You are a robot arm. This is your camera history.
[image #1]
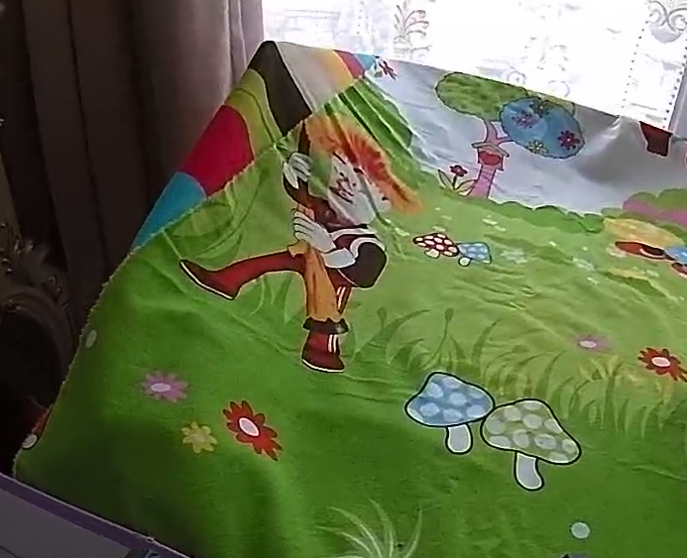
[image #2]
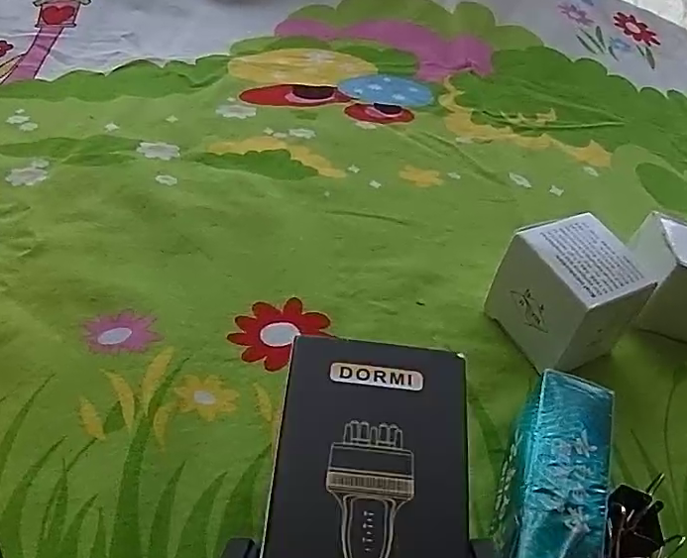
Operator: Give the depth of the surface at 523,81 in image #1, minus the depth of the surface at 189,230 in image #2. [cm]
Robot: 50.5 cm
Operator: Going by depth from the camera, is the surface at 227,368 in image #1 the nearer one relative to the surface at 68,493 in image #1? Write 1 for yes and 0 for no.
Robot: 0
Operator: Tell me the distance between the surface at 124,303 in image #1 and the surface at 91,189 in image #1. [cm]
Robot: about 41.2 cm
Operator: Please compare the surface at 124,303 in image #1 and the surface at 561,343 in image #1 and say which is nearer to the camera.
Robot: the surface at 124,303 in image #1
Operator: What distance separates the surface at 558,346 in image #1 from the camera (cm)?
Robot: about 39.7 cm
